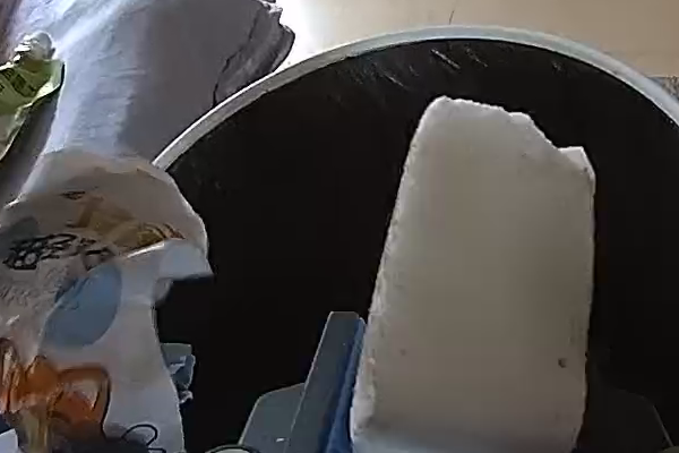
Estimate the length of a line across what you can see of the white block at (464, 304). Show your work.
Real size ~ 2.5 cm
Endpoints: (375, 288), (587, 327)
Size in the image = sqrt((587 - 375)**2 + (327 - 288)**2) = 216 px
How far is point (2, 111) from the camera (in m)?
0.301
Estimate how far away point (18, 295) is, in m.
0.124
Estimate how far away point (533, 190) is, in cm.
8.8
